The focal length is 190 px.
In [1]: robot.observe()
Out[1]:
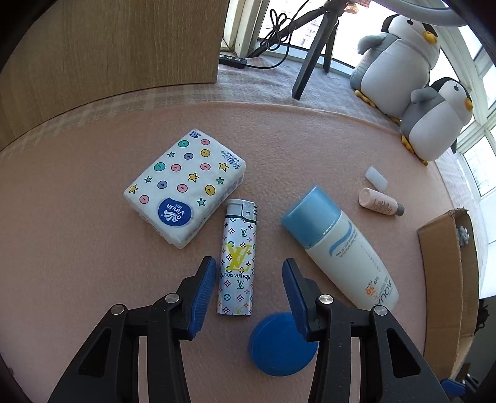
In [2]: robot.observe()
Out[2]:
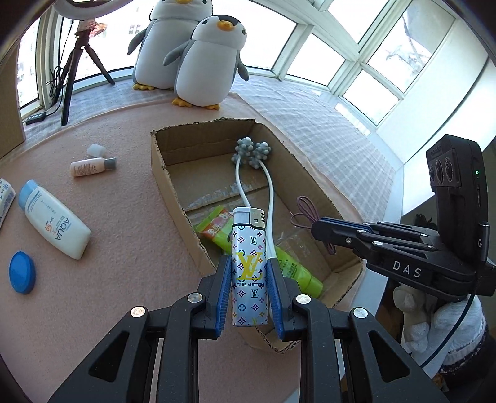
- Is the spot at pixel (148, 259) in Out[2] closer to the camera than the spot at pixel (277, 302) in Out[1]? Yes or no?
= No.
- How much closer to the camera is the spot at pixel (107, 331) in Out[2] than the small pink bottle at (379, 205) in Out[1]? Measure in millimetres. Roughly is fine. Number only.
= 49
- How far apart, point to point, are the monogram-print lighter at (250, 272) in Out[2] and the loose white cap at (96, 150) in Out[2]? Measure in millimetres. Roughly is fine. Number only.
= 270
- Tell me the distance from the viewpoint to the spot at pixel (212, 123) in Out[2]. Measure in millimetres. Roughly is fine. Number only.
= 235
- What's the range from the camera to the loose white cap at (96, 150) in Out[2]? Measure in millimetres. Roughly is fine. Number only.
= 201
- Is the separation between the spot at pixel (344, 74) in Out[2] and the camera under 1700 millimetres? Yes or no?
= Yes.
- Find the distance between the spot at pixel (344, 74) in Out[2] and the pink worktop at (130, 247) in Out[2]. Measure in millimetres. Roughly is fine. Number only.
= 1592
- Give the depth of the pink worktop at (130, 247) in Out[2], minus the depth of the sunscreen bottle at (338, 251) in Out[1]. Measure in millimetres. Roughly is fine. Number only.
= 52
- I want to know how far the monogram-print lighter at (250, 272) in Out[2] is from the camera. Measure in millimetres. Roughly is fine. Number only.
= 117
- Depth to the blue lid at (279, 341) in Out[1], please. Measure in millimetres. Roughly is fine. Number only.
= 105
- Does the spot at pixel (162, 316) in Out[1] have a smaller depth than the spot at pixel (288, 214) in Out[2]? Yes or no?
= Yes.
